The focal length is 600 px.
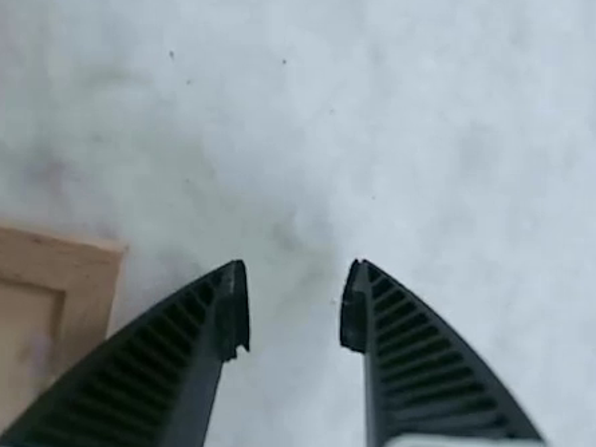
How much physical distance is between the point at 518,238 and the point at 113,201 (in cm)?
8.8

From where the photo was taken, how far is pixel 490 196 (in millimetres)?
135

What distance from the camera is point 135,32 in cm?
11.9

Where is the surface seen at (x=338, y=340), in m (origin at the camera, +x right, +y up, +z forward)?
(0.009, -0.026, 0.135)

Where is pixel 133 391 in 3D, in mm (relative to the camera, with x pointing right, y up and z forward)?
(-25, -25, 91)

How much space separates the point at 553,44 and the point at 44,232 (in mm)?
114

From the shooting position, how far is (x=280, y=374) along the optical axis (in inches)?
5.30

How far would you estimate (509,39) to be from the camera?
12.9 centimetres

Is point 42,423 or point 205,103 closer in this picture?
point 42,423

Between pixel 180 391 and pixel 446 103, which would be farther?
pixel 446 103

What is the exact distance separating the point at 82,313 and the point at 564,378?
0.359 feet

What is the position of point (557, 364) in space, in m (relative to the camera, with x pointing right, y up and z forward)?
(0.060, -0.032, 0.143)

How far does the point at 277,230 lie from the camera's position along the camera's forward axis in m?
0.131

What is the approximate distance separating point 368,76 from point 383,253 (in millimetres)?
39

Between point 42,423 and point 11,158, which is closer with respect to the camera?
point 42,423

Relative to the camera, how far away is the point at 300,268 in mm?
131

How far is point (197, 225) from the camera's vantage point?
0.419 ft

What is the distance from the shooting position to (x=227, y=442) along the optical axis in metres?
0.137

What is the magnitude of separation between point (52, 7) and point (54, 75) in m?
0.013

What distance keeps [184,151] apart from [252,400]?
0.186ft

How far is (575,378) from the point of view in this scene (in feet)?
0.473
